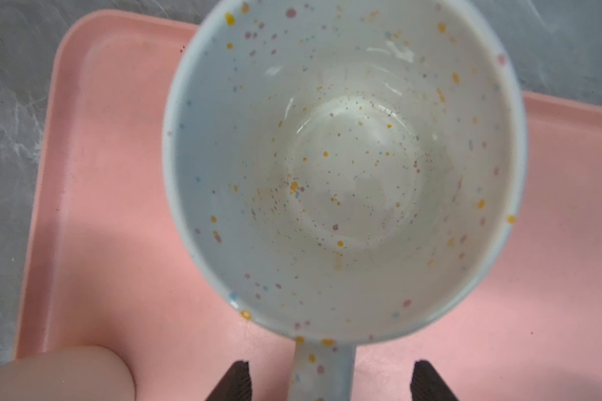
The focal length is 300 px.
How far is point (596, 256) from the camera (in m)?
0.153
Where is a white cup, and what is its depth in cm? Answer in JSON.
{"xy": [344, 124], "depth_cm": 15.6}
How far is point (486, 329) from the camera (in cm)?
16.1
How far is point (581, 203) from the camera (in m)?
0.153
